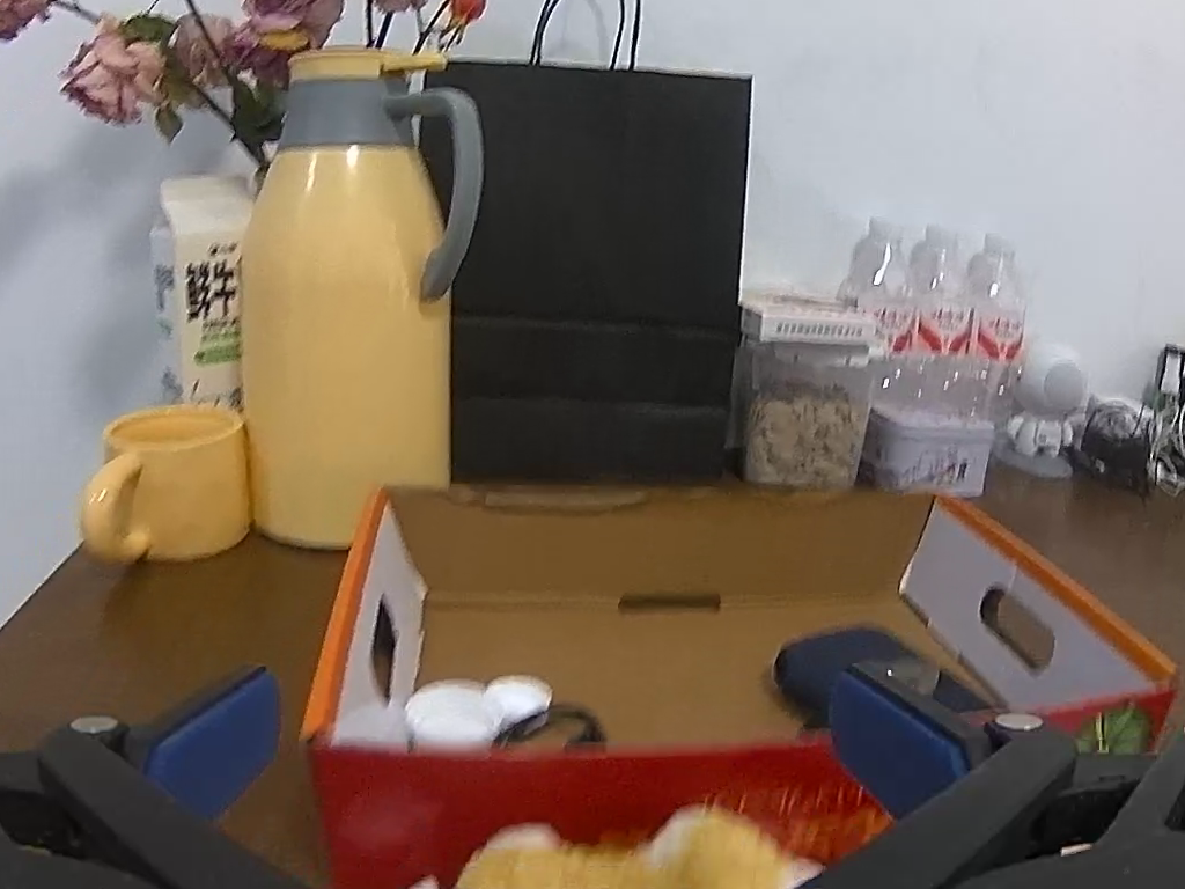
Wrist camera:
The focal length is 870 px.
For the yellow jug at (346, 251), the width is 0.131 metres.
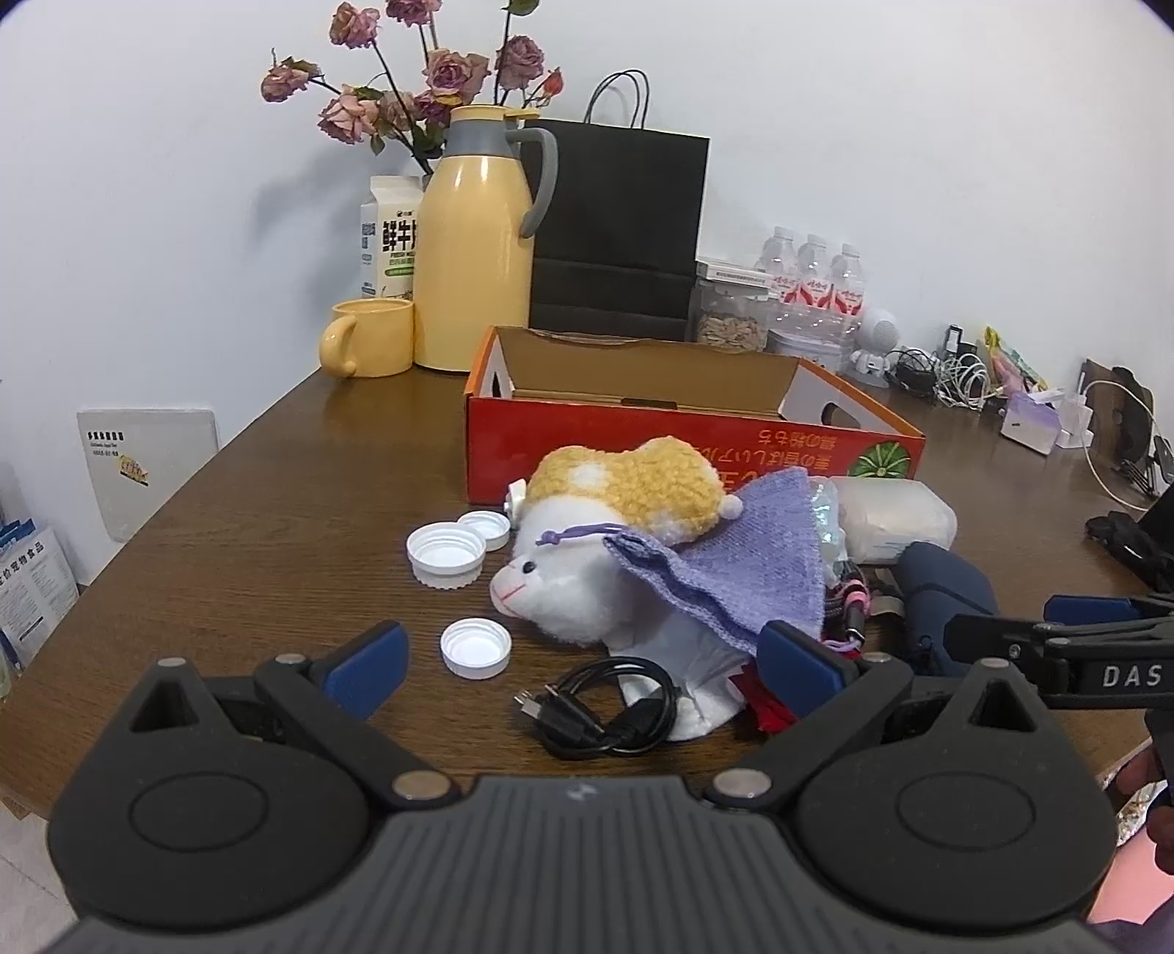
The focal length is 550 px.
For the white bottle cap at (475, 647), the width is 0.030 metres.
